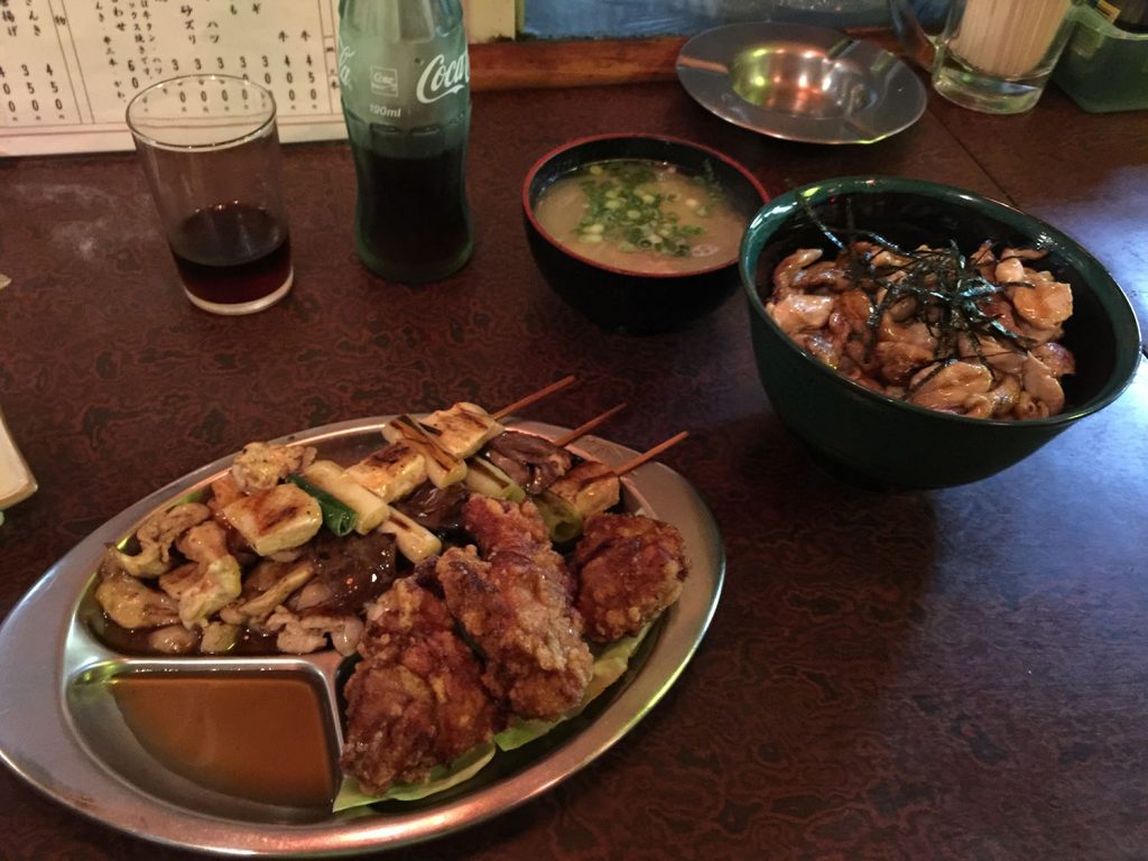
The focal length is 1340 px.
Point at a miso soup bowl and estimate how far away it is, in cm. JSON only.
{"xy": [632, 286], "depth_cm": 56.6}
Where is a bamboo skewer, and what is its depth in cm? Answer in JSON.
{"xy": [533, 397], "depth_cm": 55.9}
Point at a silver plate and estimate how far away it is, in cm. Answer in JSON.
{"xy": [802, 83], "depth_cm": 76.3}
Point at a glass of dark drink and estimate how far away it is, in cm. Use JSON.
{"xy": [218, 187], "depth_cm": 59.4}
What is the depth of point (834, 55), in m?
0.76
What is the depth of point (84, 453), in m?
0.54
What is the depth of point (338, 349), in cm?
59.7
